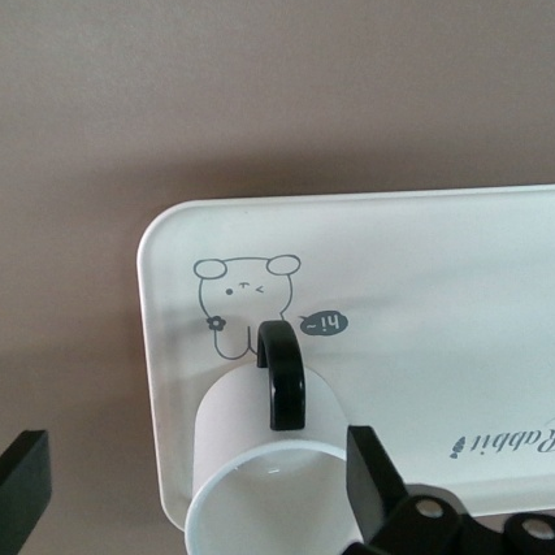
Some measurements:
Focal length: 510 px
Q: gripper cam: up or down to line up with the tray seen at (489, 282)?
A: Up
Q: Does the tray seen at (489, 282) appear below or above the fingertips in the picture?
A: Above
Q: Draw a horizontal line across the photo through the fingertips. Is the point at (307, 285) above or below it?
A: Above
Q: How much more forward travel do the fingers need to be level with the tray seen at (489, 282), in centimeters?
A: 13.4 centimeters
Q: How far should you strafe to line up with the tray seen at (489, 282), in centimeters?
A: Right by 16.1 centimeters
